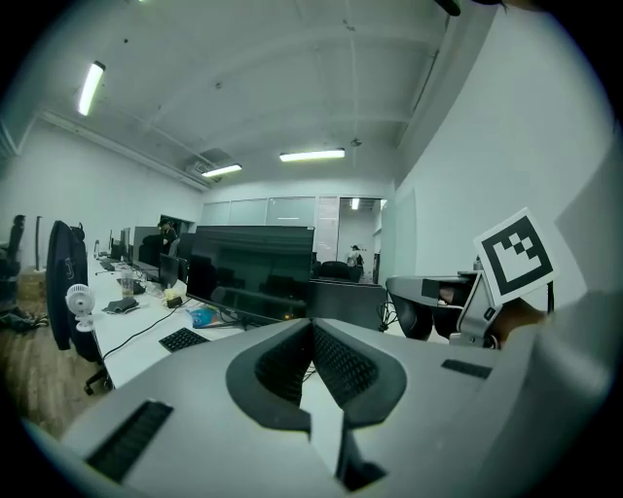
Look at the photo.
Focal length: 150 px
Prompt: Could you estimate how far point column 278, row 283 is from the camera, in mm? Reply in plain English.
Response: Seen from the camera, point column 278, row 283 lies at a depth of 588mm.

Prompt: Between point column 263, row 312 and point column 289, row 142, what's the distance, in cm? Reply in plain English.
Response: The straight-line distance between point column 263, row 312 and point column 289, row 142 is 417.8cm.

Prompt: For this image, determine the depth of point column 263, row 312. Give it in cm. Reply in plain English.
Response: Measured from the camera, point column 263, row 312 is 58.2cm away.

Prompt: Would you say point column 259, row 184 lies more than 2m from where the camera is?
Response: yes

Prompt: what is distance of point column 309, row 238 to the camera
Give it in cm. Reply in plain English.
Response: The distance from the camera to point column 309, row 238 is 59.7cm.

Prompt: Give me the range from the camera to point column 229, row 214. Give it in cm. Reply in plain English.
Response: Point column 229, row 214 has a depth from the camera of 432.8cm.

